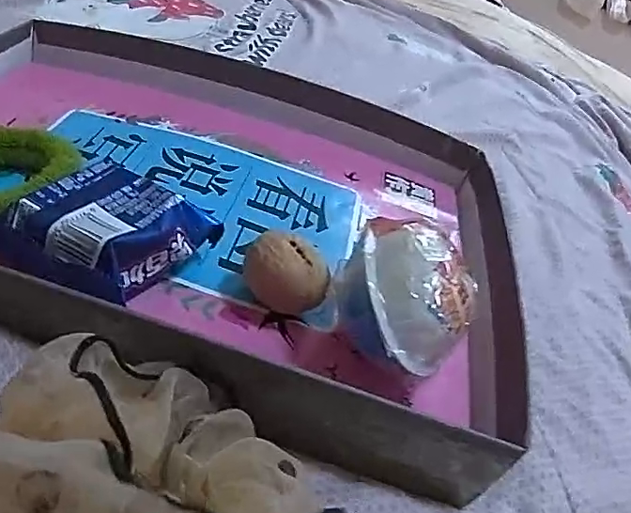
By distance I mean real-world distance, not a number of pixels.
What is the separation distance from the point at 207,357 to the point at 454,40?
2.167ft

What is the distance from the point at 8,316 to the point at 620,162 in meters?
0.601

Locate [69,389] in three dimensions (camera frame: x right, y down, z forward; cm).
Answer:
(-5.3, 2.8, 11.4)

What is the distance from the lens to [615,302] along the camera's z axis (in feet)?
1.094

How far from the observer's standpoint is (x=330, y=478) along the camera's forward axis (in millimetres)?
173

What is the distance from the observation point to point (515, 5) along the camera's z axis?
7.911 ft

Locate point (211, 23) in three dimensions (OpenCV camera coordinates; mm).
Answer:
(-79, -208, 478)

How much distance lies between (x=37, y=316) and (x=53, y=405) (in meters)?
0.067

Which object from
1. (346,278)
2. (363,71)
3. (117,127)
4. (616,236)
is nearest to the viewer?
(346,278)

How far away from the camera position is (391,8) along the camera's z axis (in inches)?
28.68

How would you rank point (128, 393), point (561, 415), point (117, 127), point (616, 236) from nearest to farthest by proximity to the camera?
point (128, 393)
point (561, 415)
point (117, 127)
point (616, 236)

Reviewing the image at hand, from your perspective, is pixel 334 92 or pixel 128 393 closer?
pixel 128 393

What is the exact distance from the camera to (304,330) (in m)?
0.220

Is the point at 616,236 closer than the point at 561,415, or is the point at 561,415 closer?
the point at 561,415

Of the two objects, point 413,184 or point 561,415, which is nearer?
point 561,415

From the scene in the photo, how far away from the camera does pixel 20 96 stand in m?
0.304

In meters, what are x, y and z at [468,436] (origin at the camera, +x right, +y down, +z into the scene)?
(0.049, 0.052, 0.168)

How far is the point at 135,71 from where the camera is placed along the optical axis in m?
0.347

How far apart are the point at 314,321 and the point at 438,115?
0.966ft

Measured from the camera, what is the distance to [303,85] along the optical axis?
0.348 m

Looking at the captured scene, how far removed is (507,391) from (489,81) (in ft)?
1.536

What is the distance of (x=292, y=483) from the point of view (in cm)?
11.9

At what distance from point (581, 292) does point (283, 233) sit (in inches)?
8.16
